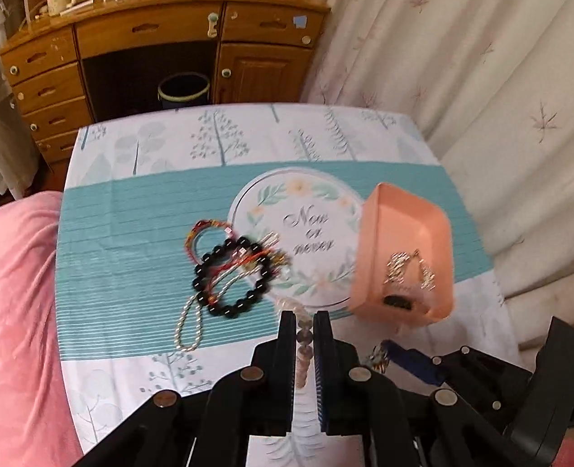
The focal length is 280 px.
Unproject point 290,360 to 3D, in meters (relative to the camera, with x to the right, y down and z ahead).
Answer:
(0.001, 0.042, 0.085)

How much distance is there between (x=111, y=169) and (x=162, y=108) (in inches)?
39.13

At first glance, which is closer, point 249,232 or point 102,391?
point 102,391

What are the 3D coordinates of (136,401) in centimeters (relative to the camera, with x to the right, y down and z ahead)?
(-15.9, 17.0, 21.9)

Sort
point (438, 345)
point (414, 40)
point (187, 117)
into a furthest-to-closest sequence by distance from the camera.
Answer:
point (414, 40)
point (187, 117)
point (438, 345)

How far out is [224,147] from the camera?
1.275 feet

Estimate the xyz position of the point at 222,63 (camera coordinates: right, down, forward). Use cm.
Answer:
(-22.9, -59.5, 83.1)

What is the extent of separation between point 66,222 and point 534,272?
2.337 feet

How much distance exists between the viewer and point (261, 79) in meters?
0.93

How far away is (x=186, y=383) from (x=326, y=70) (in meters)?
0.95

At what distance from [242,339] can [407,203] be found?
292 millimetres

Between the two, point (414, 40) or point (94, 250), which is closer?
point (94, 250)

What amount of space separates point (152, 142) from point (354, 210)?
1.031 ft

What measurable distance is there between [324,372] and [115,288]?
0.28m

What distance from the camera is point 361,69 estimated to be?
643mm

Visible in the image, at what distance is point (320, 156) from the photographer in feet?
1.39

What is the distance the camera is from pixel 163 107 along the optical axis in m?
1.08

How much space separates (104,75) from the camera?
81.3 cm

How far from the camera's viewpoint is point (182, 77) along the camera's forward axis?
1099 millimetres

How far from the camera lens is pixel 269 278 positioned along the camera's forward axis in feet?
1.02

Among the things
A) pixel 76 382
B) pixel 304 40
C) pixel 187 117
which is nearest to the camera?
pixel 76 382

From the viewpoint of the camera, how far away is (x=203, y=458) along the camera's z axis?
4.5cm

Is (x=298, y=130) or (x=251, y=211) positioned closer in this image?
(x=251, y=211)
